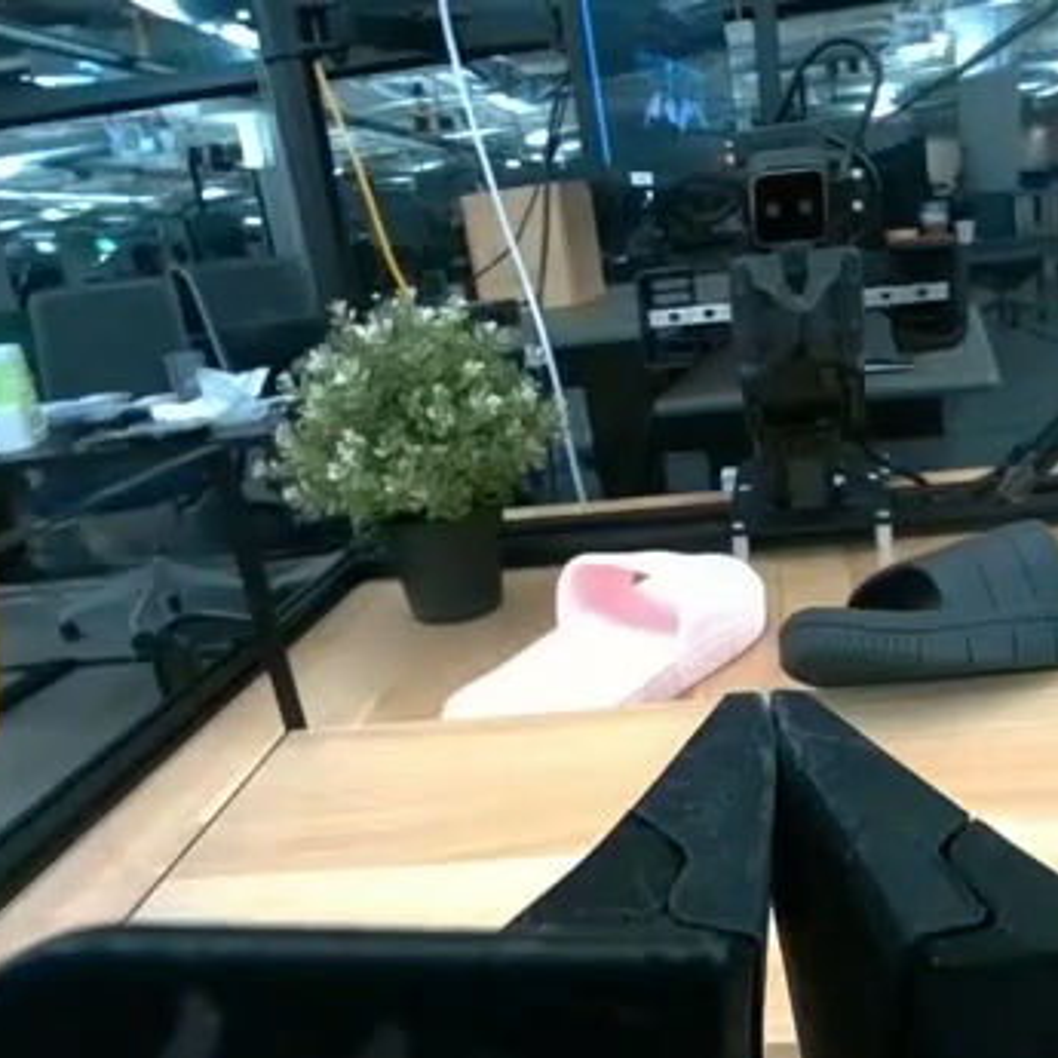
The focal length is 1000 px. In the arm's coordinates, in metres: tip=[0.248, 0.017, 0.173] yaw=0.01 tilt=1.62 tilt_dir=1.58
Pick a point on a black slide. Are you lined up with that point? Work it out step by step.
Black slide: at (970, 611)
Spot straight below the gripper: below the image
Error right in the image ≈ 0.106 m
Error up in the image ≈ 0.317 m
Image right, in the arm's axes = (cos(yaw), sin(yaw)) = (cos(0.01), sin(0.01)) = (1.000, 0.010)
Image up, in the arm's axes = (-sin(yaw), cos(yaw)) = (-0.010, 1.000)
Move = error right * image right + error up * image up = 0.106 * (1.000, 0.010) + 0.317 * (-0.010, 1.000) = (0.103, 0.318) m
Goal = tip + move = (0.248, 0.017) + (0.103, 0.318) = (0.351, 0.335) m
Distance to move = sqrt(0.103^2 + 0.318^2) = 0.334 m
Lined up (within 0.02 m)? 0.334 >= 0.02, so no
